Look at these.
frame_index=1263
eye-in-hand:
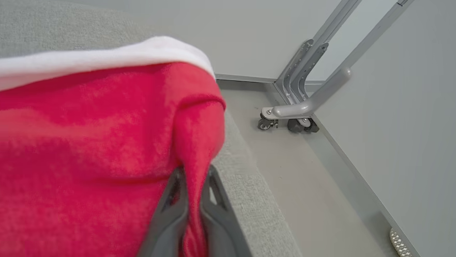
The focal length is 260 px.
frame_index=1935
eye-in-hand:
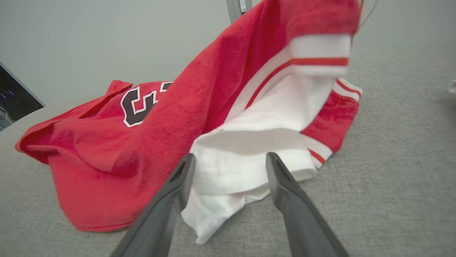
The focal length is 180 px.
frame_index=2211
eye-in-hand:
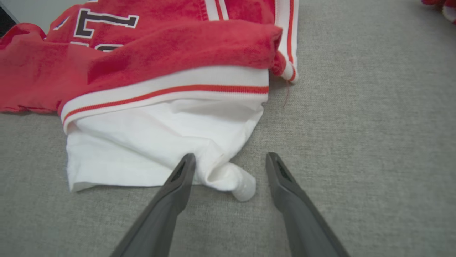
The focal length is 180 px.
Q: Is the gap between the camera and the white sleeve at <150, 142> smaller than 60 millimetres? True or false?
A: false
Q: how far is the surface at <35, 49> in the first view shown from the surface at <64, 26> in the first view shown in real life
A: approximately 46 millimetres
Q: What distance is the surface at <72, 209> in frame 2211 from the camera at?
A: approximately 110 millimetres
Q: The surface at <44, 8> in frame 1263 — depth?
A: approximately 216 millimetres
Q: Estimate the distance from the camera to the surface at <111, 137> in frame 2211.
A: approximately 113 millimetres
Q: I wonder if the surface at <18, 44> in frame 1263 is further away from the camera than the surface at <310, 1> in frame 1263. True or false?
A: false
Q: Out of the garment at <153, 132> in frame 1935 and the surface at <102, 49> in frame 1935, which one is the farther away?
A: the surface at <102, 49> in frame 1935
